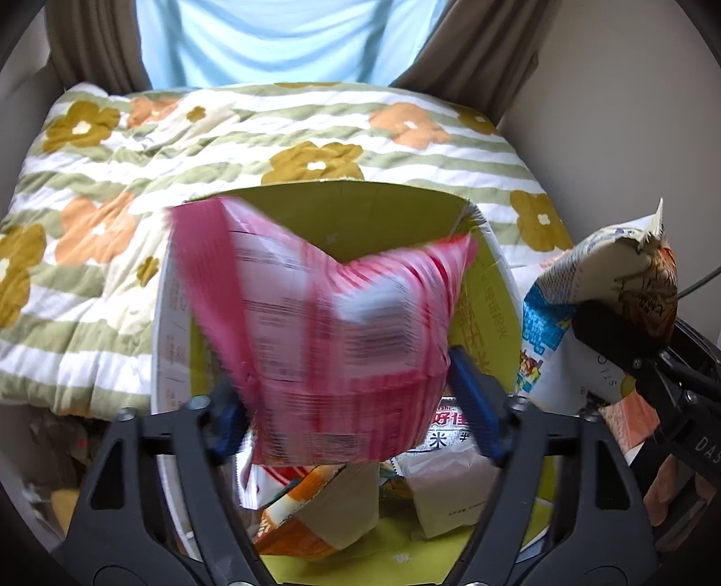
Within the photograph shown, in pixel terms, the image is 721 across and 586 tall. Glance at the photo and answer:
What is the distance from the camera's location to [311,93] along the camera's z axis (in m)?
0.854

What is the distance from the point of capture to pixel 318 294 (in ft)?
0.272

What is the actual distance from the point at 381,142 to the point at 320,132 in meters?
0.194

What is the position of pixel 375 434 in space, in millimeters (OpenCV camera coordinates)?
(6, 61, 95)

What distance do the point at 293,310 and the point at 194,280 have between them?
0.108 feet

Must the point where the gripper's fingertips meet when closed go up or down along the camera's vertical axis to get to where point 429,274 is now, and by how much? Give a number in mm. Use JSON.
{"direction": "up", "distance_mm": 36}

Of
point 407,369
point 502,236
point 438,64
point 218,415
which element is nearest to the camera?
point 218,415

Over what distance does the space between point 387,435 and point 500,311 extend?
0.560ft

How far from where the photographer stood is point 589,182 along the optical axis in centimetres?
76.9

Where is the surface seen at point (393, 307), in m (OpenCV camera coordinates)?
(0.011, 0.010, 0.089)

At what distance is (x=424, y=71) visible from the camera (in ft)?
3.335

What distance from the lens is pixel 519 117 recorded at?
1.060 meters

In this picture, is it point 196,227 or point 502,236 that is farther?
point 502,236

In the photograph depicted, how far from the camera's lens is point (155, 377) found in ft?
0.384

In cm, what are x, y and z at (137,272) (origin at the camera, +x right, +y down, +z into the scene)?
(-47.6, -1.1, 45.1)

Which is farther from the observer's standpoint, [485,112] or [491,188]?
[485,112]

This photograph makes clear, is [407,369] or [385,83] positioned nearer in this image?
[407,369]

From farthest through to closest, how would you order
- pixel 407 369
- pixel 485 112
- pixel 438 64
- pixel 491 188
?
1. pixel 485 112
2. pixel 438 64
3. pixel 491 188
4. pixel 407 369

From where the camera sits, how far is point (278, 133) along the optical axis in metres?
0.752

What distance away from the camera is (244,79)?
91.5 cm

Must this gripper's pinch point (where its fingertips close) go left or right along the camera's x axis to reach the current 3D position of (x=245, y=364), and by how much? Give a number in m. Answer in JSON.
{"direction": "left", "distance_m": 0.036}

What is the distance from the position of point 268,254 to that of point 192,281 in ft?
0.087

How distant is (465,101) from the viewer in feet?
3.814

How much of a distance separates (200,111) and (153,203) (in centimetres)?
38.5

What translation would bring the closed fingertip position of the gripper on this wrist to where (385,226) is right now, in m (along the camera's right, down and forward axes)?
(0.025, -0.083, 0.133)

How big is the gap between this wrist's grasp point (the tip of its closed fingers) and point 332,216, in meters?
0.146

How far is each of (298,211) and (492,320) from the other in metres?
0.197
